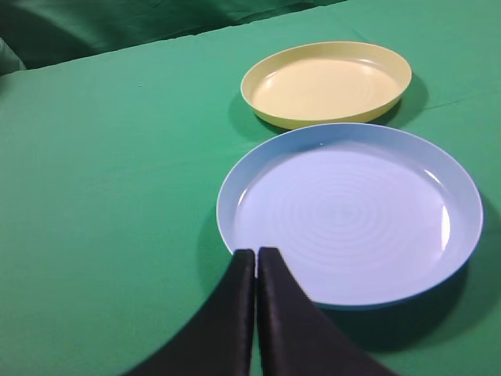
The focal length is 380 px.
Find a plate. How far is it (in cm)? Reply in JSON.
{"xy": [371, 215], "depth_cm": 31.0}
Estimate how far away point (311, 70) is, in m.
0.518
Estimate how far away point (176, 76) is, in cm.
57.4
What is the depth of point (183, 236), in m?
0.327
